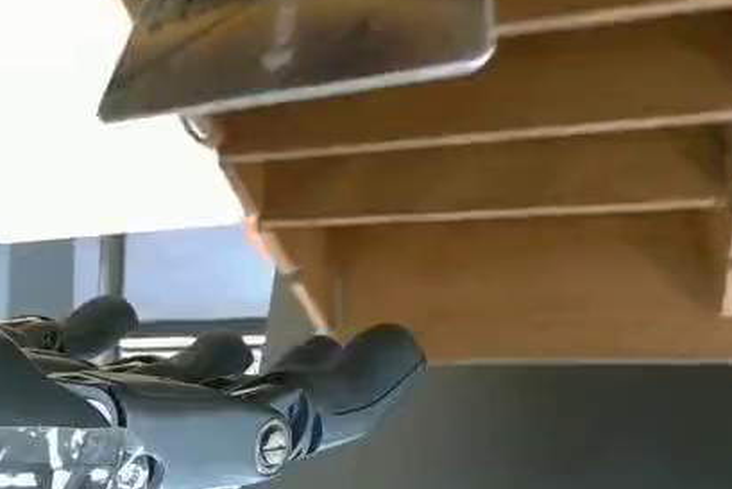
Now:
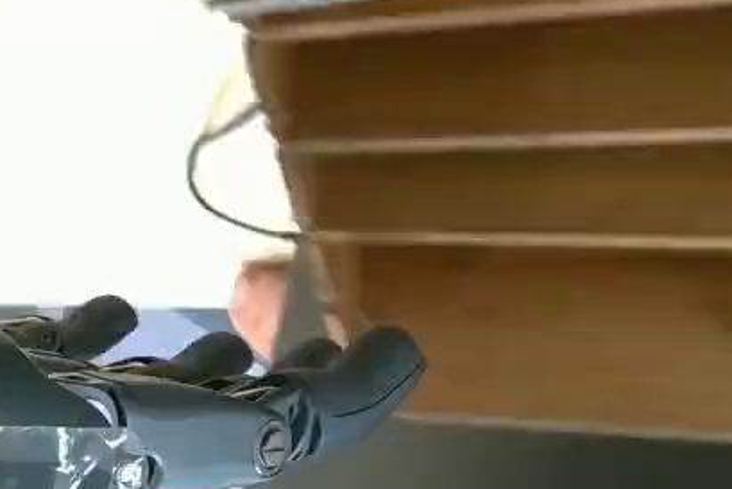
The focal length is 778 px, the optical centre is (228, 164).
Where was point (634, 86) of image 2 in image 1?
[530, 85]
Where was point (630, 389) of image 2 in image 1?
[570, 326]
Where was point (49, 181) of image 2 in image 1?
[51, 139]
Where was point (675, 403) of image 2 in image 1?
[610, 336]
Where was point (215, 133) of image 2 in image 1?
hidden
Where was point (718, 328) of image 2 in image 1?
[649, 264]
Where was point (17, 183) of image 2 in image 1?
[22, 143]
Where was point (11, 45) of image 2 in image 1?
out of view
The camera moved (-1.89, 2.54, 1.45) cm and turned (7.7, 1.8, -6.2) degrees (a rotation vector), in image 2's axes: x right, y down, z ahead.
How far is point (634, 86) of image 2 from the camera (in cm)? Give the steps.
Match in image 1: (530, 85)
Lens distortion: small
With the camera's turn undone = (530, 85) rotated by (-7.7, -1.8, 6.2) degrees = (503, 221)
Disparity in y = 221 - 86 = 135 px
Pixels from centre = 221 - 164 = 57 px
Depth = (focal length × move down - pixels from centre × move ahead) / disparity = (778 × 2.54 - 57 × 1.45) / 135 = (1976.12 - 82.65) / 135 = 1893.47 / 135 = 14.0 cm
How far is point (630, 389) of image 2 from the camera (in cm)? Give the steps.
Match in image 1: (570, 326)
Lens distortion: small
With the camera's turn undone = (570, 326) rotated by (-7.7, -1.8, 6.2) degrees = (529, 472)
Disparity in x = 529 - 630 = -101 px
Pixels from centre = 529 - 228 = 301 px
Depth = (focal length × move right - pixels from centre × move ahead) / disparity = (778 × (-1.89) - 301 × 1.45) / (-101) = (-1470.42 - 436.45) / (-101) = -1906.87 / (-101) = 18.9 cm
